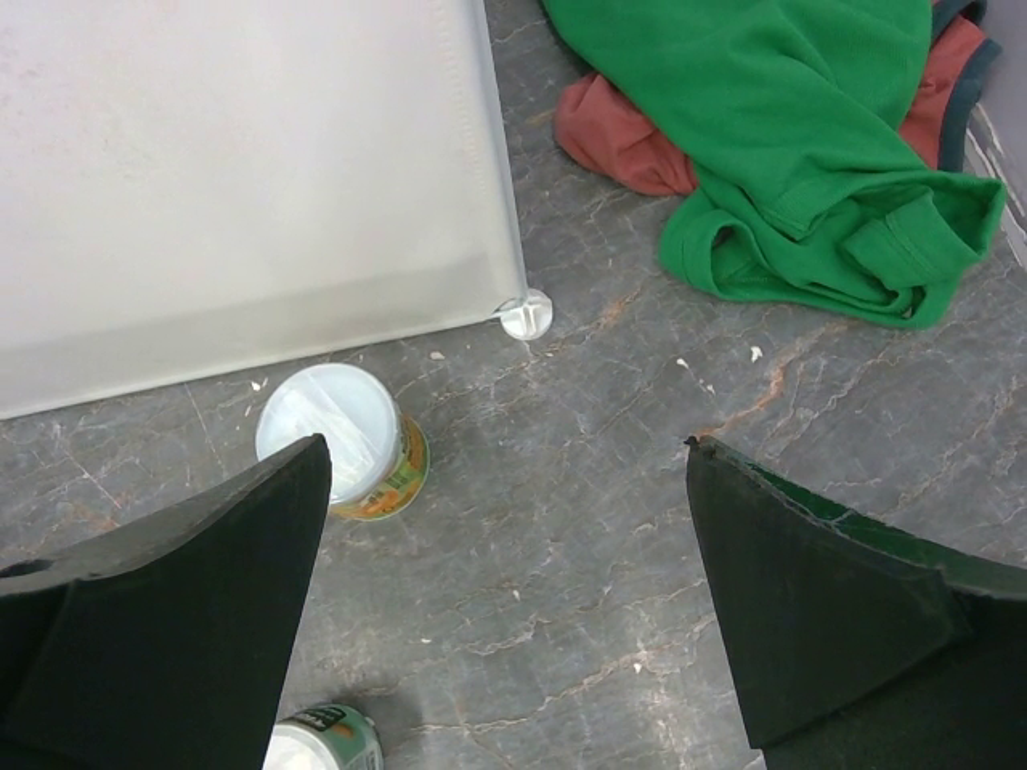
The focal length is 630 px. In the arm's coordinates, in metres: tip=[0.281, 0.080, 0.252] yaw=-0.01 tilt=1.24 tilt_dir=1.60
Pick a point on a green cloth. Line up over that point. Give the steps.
Green cloth: at (814, 209)
Where the gripper would land: (552, 551)
Gap right in the image ~ 0.160 m
Gap up in the image ~ 0.185 m
Image right, in the arm's axes = (cos(yaw), sin(yaw)) = (cos(-0.01), sin(-0.01)) = (1.000, -0.010)
Image up, in the arm's axes = (-sin(yaw), cos(yaw)) = (0.010, 1.000)
Move = gap right * image right + gap up * image up = 0.160 * (1.000, -0.010) + 0.185 * (0.010, 1.000) = (0.162, 0.183) m
Target = tip + move = (0.281, 0.080) + (0.162, 0.183) = (0.443, 0.263) m
Distance to move = sqrt(0.162**2 + 0.183**2) = 0.244 m
Lined up before moving (within 0.02 m)? 0.244 >= 0.02, so no
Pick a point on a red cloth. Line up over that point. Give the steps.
Red cloth: at (604, 132)
Where the gripper would land: (552, 551)
Gap right in the image ~ 0.044 m
Gap up in the image ~ 0.264 m
Image right, in the arm's axes = (cos(yaw), sin(yaw)) = (cos(-0.01), sin(-0.01)) = (1.000, -0.010)
Image up, in the arm's axes = (-sin(yaw), cos(yaw)) = (0.010, 1.000)
Move = gap right * image right + gap up * image up = 0.044 * (1.000, -0.010) + 0.264 * (0.010, 1.000) = (0.047, 0.264) m
Target = tip + move = (0.281, 0.080) + (0.047, 0.264) = (0.328, 0.344) m
Distance to move = sqrt(0.047**2 + 0.264**2) = 0.268 m
Lined up before moving (within 0.02 m)? 0.268 >= 0.02, so no
